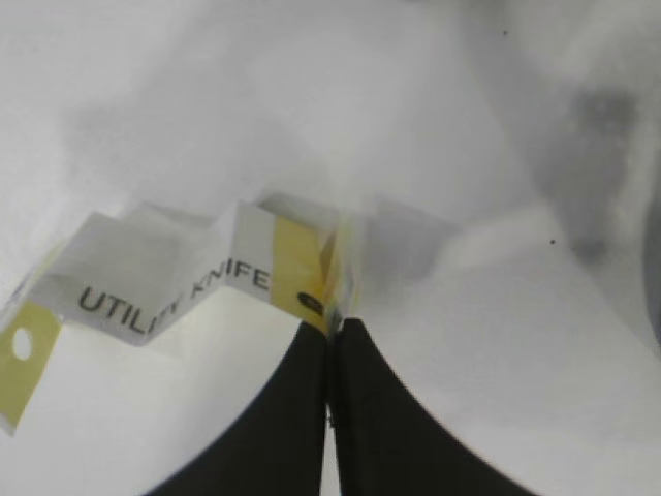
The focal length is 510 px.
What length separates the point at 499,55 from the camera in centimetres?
13.7

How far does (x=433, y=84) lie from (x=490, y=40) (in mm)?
18

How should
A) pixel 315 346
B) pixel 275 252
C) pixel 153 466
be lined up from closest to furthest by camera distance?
pixel 315 346 → pixel 275 252 → pixel 153 466

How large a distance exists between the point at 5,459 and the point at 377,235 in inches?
5.12

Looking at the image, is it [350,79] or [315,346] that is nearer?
[315,346]

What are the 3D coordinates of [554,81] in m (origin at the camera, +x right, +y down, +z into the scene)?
(0.060, -0.040, 0.138)

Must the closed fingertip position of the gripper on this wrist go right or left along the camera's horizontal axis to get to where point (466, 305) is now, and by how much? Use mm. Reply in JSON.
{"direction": "right", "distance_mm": 40}

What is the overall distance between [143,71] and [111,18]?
0.050 ft

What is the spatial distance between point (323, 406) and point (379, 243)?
0.196 feet

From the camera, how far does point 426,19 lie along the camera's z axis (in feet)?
0.44

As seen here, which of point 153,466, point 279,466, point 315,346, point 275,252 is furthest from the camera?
point 153,466

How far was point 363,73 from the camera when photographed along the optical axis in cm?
13.6

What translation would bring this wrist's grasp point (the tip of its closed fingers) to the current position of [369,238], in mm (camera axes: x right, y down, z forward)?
(12, -23, 23)

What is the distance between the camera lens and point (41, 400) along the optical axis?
5.90 inches

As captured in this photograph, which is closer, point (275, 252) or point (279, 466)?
point (279, 466)

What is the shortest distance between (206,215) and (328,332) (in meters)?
0.05

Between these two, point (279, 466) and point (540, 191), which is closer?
point (279, 466)

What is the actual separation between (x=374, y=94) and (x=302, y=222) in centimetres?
4.0

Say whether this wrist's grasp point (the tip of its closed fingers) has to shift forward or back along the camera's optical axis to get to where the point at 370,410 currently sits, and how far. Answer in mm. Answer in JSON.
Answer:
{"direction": "back", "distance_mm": 42}

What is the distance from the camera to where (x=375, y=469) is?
2.52 inches

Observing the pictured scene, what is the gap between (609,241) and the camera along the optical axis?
146 millimetres

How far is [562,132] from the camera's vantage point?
0.461 ft

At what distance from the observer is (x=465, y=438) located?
0.16 m

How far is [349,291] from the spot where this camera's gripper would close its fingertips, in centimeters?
2.7

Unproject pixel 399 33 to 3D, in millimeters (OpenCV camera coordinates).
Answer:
(18, -52, 135)

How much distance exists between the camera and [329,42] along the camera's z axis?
135 mm

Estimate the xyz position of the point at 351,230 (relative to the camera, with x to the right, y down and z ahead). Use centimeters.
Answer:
(0.5, 0.1, 14.3)
